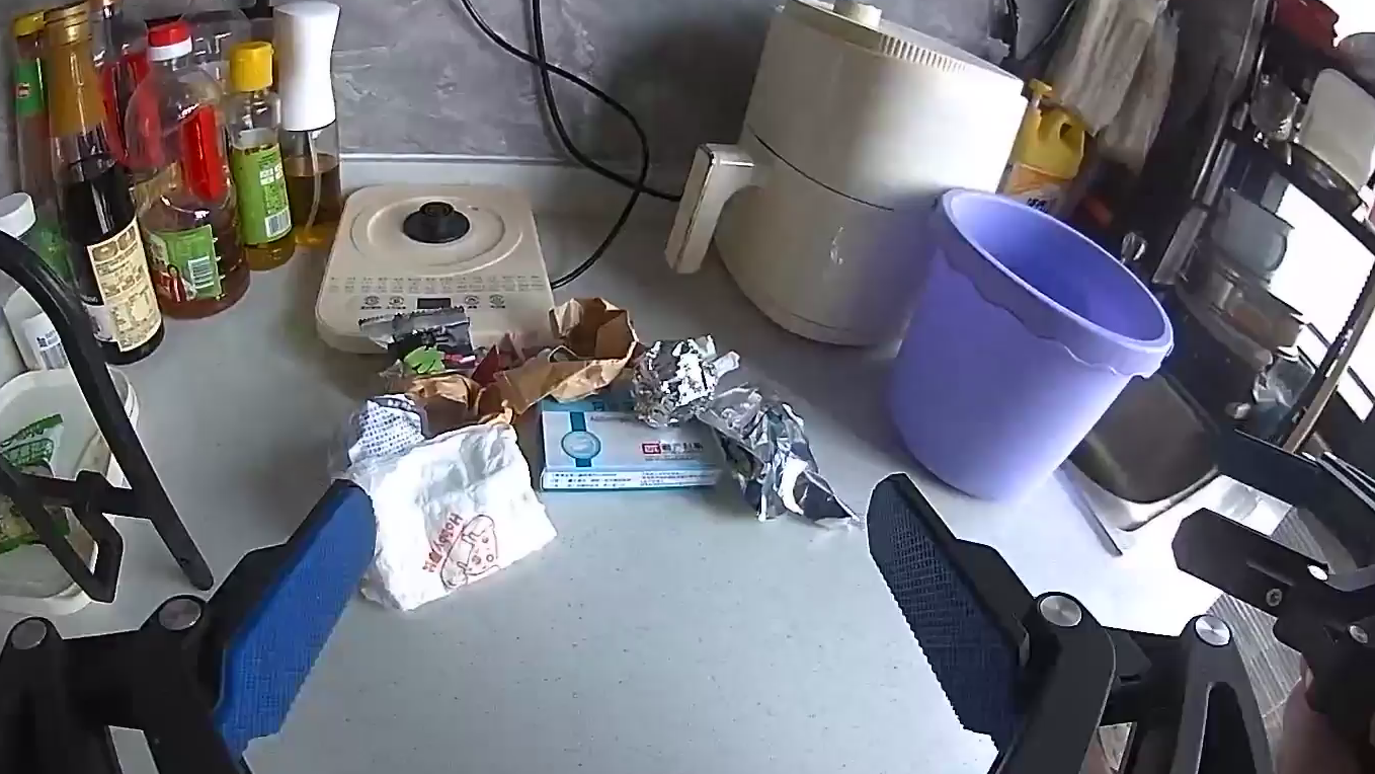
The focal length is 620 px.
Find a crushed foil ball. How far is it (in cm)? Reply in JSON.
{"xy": [677, 376], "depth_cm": 35.1}
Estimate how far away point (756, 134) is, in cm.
50.0
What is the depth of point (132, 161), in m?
0.324
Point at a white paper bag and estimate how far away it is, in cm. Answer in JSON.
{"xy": [458, 509], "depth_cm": 28.6}
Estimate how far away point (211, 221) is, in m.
0.378
